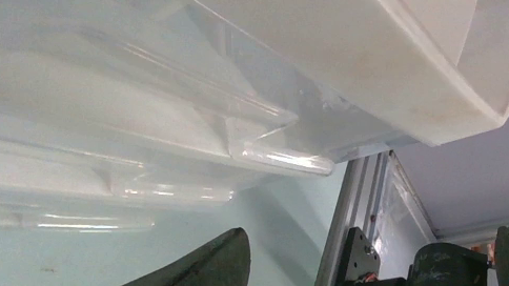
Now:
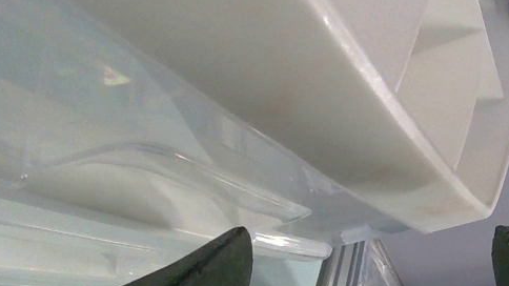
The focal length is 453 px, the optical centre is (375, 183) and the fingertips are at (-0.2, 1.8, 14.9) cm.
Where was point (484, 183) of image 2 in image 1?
[495, 88]
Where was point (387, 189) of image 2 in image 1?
[376, 85]
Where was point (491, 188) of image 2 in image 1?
[504, 95]
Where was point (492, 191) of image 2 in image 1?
[506, 98]
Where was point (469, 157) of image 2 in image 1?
[476, 55]
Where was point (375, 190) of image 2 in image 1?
[363, 86]
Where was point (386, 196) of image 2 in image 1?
[376, 93]
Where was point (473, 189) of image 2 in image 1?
[482, 94]
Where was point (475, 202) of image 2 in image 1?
[485, 108]
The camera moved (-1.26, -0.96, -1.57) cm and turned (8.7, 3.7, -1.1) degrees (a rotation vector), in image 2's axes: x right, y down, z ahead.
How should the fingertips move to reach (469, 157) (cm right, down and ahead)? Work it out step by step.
Same point in image 1: (476, 55)
Lens distortion: small
Corrected for the turn = (476, 55) rotated by (-8.7, -3.7, 1.1) degrees = (445, 129)
Shift in y = 129 - 157 = -28 px
Pixels from centre = 129 - 183 = -54 px
Depth = (focal length * move down - pixels from centre * move ahead) / shift = (453 * (-0.96) - (-54) * (-1.57)) / (-28) = (-434.88 - 84.78) / (-28) = -519.66 / (-28) = 18.6 cm
Right of the camera = (x - centre x) * depth / focal length = (469 - 375) * 18.6 / 453 = 3.9 cm
Down from the camera = (y - centre y) * depth / focal length = (157 - 183) * 18.6 / 453 = -1.1 cm
Offset = (right, down, depth) - fingertips = (3.9, -1.1, 18.6) - (-0.2, 1.8, 14.9) = (4.1, -2.9, 3.7) cm
If I closed now, would that point be between the fingertips? no
